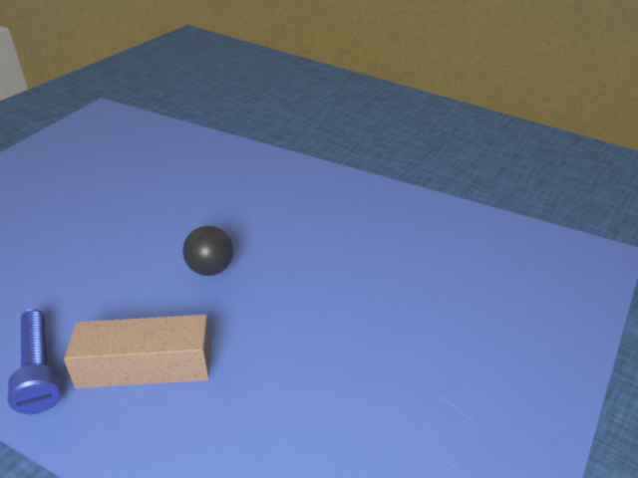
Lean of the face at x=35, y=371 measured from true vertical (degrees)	72
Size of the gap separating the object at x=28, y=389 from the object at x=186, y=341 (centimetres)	0.7
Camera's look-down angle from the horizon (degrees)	38
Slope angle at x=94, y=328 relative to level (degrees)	0
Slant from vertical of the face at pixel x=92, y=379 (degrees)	0
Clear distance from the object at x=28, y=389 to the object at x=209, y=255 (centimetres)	10.8
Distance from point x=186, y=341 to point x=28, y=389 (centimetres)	9.9
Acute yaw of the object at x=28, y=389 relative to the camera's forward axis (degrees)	19
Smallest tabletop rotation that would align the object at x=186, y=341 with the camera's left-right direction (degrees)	4
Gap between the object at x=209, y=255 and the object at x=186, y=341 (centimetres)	6.2
